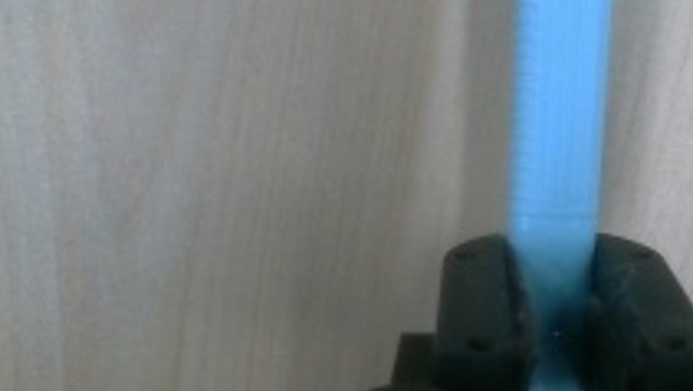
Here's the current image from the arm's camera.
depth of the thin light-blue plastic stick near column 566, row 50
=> 7.7 cm
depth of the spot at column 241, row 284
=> 12.9 cm
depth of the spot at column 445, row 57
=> 11.1 cm
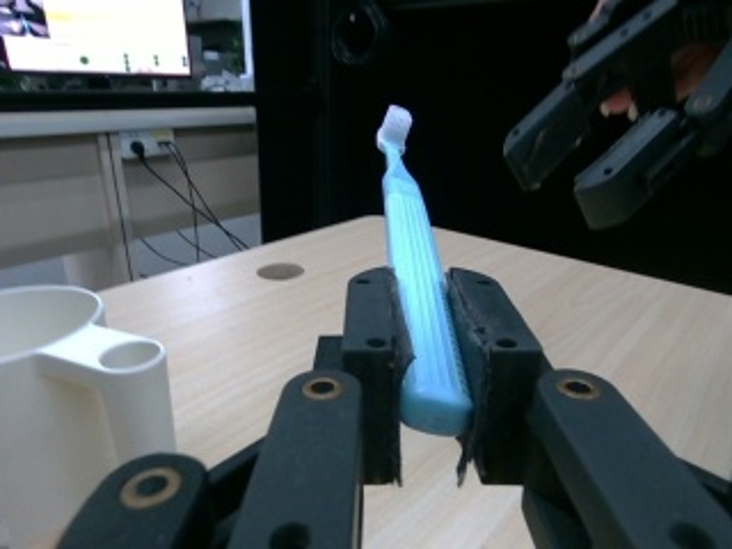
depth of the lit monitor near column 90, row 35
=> 162.4 cm
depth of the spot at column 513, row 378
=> 6.6 cm
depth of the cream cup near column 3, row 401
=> 17.3 cm
